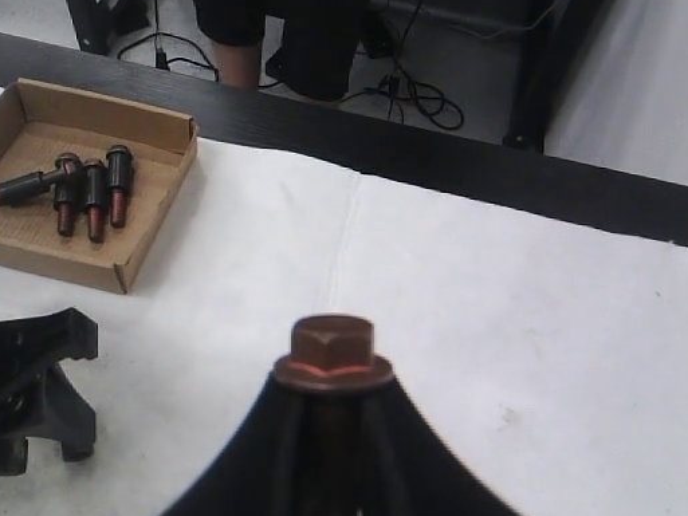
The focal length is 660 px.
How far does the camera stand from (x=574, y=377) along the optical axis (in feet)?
1.587

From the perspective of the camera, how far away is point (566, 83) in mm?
1448

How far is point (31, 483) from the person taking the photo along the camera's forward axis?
407mm

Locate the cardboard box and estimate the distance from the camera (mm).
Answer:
[156,216], 492 mm

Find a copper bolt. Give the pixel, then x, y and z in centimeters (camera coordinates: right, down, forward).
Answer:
[331, 349], at (-0.2, 1.5, 11.0)

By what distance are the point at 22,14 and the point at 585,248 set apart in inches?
66.18

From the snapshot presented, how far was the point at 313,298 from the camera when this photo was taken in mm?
499

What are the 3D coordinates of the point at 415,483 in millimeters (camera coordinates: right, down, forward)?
(9, 27, 81)

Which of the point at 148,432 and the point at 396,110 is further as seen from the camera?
the point at 396,110

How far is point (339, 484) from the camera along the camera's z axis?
4.33 inches

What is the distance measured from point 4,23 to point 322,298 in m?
1.594

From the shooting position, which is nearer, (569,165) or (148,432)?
(148,432)

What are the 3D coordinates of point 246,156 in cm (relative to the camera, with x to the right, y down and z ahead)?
(-8.5, -8.9, 57.0)

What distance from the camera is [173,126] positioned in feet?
1.776

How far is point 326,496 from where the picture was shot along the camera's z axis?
0.111 metres

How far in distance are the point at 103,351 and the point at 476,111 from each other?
1.354 m

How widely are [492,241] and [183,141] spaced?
272 mm

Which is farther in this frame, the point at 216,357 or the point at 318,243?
the point at 318,243

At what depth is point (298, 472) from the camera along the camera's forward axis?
0.318ft
